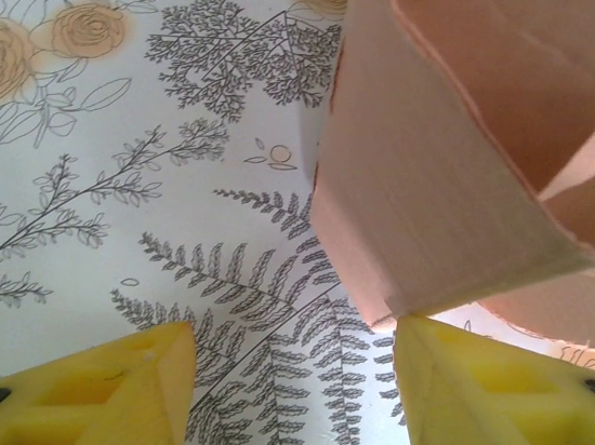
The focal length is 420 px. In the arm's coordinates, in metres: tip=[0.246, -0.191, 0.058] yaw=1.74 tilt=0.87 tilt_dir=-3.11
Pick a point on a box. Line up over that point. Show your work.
Box: at (446, 164)
Going straight down, the gripper lands at: (272, 348)
Gap right in the picture ≈ 0.017 m
Gap up in the picture ≈ 0.023 m
Picture right, in the arm's axes = (cos(yaw), sin(yaw)) = (cos(1.74), sin(1.74)) = (-0.168, 0.986)
Picture up, in the arm's axes = (-sin(yaw), cos(yaw)) = (-0.986, -0.168)
Move = gap right × picture right + gap up × picture up = 0.017 × (-0.168, 0.986) + 0.023 × (-0.986, -0.168) = (-0.026, 0.013) m
New position = tip + move = (0.246, -0.191) + (-0.026, 0.013) = (0.220, -0.178) m
Length of the move = √((-0.026)² + 0.013²) = 0.029 m
Lined up already (within 0.02 m)? 0.029 ≥ 0.02, so no
